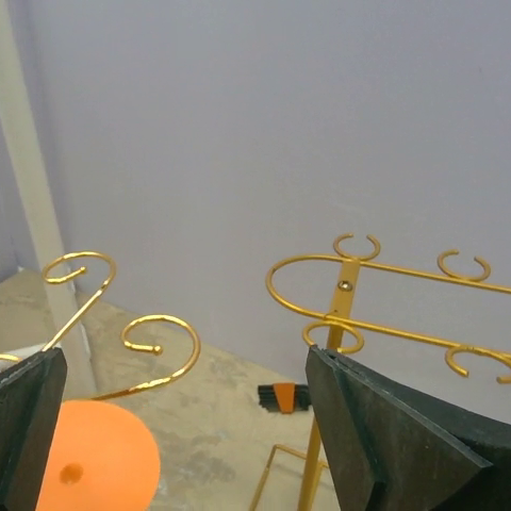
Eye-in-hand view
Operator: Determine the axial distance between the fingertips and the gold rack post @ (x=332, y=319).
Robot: 8.4 cm.
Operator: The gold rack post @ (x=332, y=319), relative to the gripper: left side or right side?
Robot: Right.
